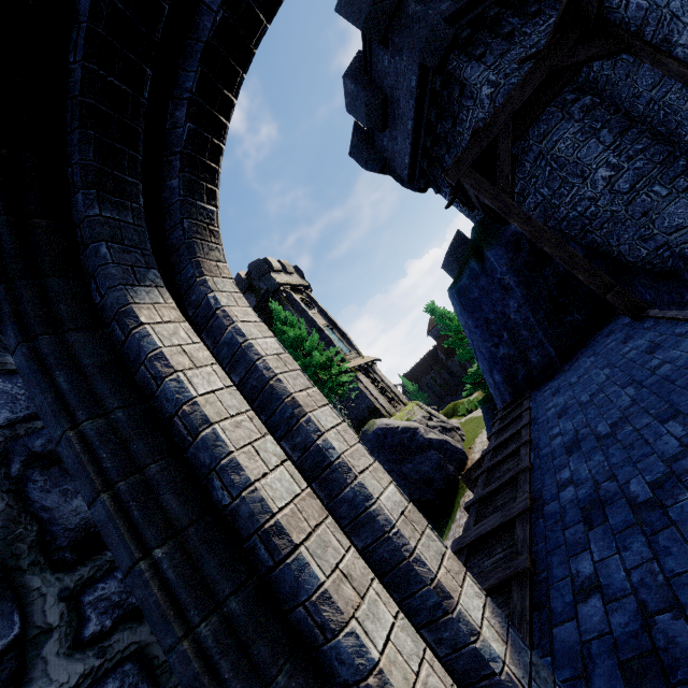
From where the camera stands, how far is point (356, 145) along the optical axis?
14.7 metres

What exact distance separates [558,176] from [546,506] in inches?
354

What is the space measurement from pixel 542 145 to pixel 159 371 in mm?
10927

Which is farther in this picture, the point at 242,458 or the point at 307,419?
the point at 307,419

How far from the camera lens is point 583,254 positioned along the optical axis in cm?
936

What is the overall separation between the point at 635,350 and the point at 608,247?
543 cm

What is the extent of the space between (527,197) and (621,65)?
3.53 m

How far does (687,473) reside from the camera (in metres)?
2.43

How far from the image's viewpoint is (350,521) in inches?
47.1

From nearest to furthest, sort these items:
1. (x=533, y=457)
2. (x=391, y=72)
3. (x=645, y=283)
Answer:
(x=533, y=457) < (x=645, y=283) < (x=391, y=72)

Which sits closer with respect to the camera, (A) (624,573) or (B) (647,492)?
(A) (624,573)

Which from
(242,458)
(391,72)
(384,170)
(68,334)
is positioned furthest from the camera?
(384,170)

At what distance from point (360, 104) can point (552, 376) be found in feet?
35.7

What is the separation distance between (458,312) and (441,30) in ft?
24.5

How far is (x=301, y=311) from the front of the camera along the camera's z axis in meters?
33.9

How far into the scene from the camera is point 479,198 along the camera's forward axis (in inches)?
341

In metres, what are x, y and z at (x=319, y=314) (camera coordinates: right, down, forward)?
(-2.55, -3.12, 36.28)

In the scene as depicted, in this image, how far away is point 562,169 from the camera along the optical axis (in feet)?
29.0

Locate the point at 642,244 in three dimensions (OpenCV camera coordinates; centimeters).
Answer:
(737, -246, 850)

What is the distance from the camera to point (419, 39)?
9148mm

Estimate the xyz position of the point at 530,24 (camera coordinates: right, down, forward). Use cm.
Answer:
(499, -855, 920)

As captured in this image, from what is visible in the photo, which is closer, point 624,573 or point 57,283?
point 57,283

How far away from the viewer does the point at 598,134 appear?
26.6 ft
